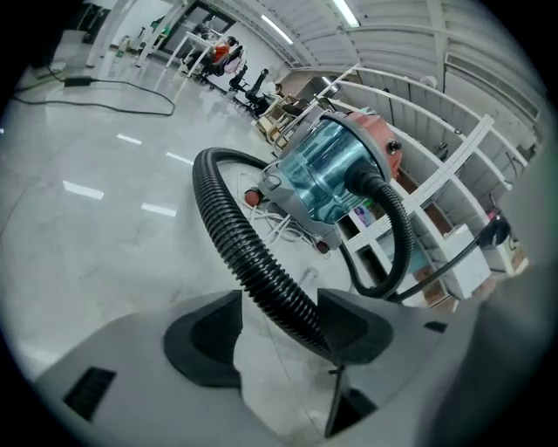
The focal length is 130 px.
Query: distance between the point at (328, 170) and pixel (380, 154) in centimetres? A rough figure will do. Return JSON.
Result: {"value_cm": 14}
Query: Going by depth from the camera, is pixel (260, 132) the nearer one relative to pixel (166, 277)? Return JSON.
Result: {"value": false}
Query: How far does the camera sit from the point at (328, 170) in centimetres? A rough figure will do. Return JSON.
Result: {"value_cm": 31}
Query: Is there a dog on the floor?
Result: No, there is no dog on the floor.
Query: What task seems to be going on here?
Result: The gripper seems to be grasping or handling the hose of a vacuum cleaner.
Query: For this image, determine the depth of pixel (355, 198). Answer in centimetres. A rough figure will do. Return JSON.
Result: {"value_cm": 34}
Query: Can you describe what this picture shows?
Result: A wide-angle view of a workshop-like room with a shiny pale floor, where a gripper is at a black ribbed hose by a vacuum cleaner with a clear bluish tank, next to white shelving.
